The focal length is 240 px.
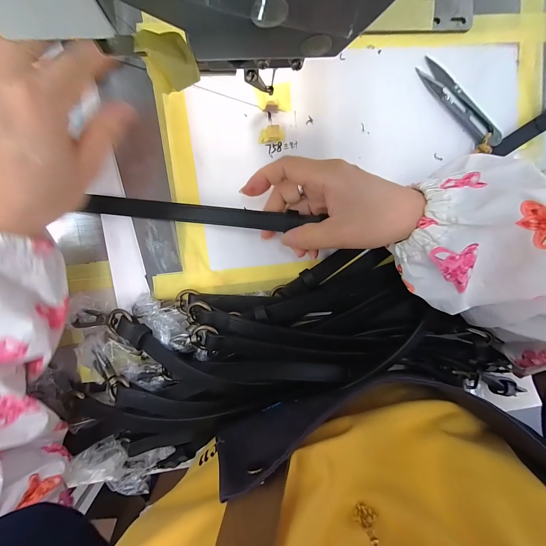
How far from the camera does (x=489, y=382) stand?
0.875 ft

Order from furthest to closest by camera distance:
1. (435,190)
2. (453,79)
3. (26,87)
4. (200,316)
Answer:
(453,79), (200,316), (435,190), (26,87)

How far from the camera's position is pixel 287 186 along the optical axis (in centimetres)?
19.4

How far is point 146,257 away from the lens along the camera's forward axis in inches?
8.53

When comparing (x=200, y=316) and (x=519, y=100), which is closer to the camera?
(x=200, y=316)

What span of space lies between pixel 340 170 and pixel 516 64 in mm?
239

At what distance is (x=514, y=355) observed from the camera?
20.0 centimetres

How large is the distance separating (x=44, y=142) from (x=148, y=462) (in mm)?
266

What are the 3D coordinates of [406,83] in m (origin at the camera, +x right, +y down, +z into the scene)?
(0.124, -0.176, 0.226)

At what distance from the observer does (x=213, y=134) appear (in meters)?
0.216

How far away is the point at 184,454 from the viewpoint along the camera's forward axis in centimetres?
23.2

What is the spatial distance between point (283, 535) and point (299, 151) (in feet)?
0.878

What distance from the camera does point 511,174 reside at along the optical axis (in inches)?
6.20

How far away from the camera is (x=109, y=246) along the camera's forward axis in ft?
0.700

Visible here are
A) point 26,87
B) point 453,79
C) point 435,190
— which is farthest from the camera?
point 453,79

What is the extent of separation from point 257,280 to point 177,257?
0.076 m

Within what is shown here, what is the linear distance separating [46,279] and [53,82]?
110 millimetres

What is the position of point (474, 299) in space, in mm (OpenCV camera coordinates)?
(147, 20, 178)

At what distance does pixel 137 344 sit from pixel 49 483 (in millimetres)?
99

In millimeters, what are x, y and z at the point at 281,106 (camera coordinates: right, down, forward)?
(8, -149, 218)

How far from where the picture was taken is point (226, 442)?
16.9 cm

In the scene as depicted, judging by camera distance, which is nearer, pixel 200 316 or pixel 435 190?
pixel 435 190

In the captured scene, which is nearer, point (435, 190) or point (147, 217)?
point (435, 190)
